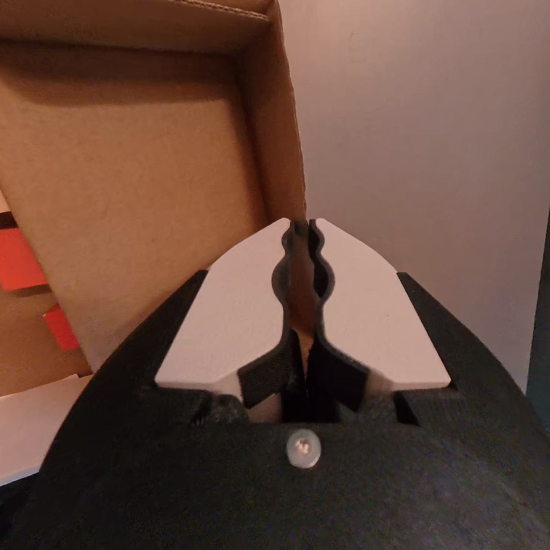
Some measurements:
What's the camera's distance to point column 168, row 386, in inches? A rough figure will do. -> 3
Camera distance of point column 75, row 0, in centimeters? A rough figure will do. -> 8
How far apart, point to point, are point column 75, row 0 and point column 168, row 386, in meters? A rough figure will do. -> 0.10
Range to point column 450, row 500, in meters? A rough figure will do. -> 0.05
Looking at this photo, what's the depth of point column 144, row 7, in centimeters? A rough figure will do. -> 8
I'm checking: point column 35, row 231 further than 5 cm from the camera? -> yes
